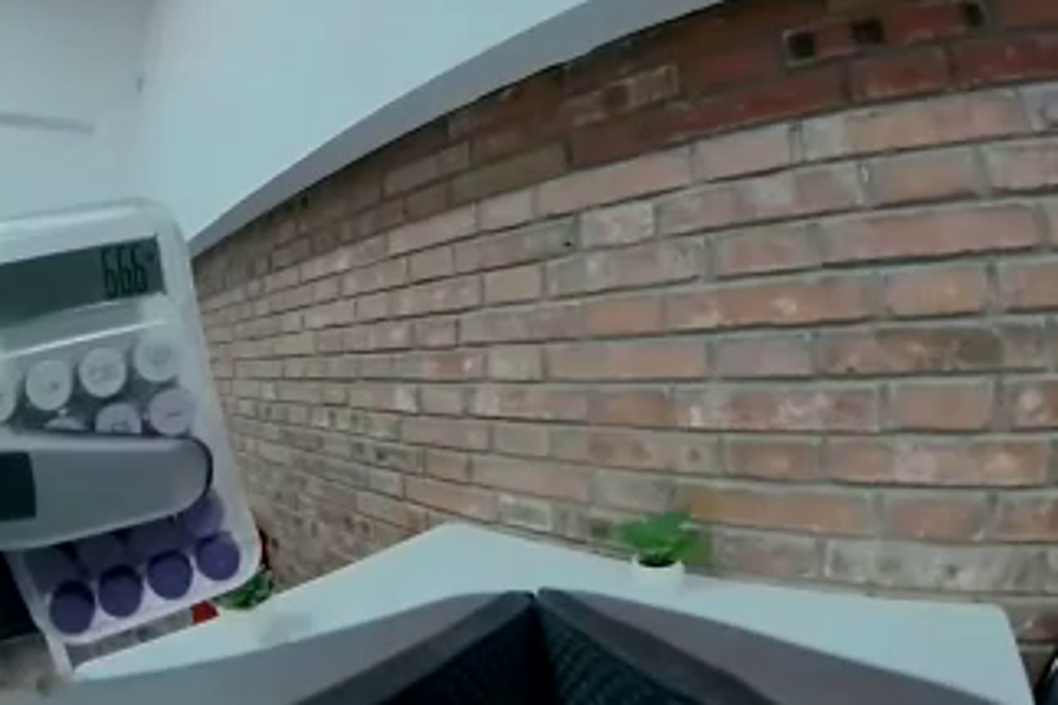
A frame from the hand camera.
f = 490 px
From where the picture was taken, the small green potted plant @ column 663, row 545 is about 53.4 cm away.
